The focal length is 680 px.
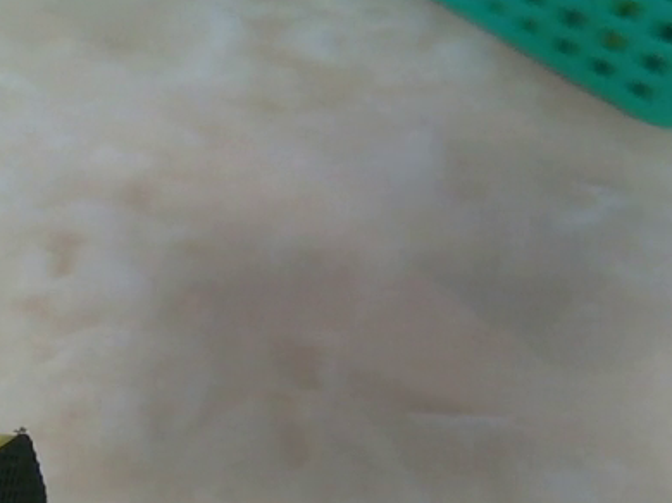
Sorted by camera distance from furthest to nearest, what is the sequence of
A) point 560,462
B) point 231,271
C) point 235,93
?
1. point 235,93
2. point 231,271
3. point 560,462

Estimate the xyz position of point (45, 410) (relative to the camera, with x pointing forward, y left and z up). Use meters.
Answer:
(0.163, 0.068, -0.037)

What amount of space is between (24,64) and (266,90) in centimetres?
7.4

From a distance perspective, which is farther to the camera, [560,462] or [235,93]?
[235,93]

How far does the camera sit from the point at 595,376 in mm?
157

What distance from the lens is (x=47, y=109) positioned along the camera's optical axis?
19.5 centimetres

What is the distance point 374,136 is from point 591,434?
0.304 feet

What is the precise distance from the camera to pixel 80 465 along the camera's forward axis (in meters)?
0.158

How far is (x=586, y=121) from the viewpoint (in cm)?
18.1

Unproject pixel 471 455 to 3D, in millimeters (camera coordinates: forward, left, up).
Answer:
(152, -30, -46)

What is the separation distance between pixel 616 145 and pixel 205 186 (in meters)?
0.111

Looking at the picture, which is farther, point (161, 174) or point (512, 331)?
point (161, 174)

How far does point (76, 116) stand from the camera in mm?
194

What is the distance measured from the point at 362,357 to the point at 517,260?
4.6 centimetres

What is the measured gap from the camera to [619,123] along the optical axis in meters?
0.181

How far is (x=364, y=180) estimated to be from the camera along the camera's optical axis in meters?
0.180

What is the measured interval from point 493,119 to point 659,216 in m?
0.050

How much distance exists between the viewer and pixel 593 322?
0.161 meters

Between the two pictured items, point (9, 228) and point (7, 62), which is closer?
point (9, 228)

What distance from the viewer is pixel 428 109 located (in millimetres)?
186

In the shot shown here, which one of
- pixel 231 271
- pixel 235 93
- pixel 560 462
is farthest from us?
pixel 235 93

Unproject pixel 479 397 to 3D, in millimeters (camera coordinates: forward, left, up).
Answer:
(157, -33, -34)
